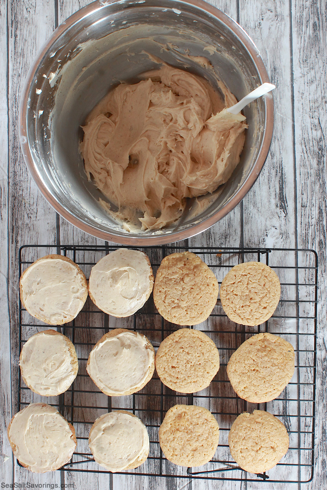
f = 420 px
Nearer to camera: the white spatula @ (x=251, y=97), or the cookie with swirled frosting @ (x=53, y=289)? the white spatula
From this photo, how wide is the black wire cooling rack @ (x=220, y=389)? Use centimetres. 36.8 centimetres
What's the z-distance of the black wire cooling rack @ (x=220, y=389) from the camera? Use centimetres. 51.6 centimetres
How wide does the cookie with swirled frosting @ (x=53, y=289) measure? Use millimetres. 78 millimetres
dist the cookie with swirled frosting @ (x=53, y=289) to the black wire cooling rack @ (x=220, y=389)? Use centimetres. 23.8 centimetres
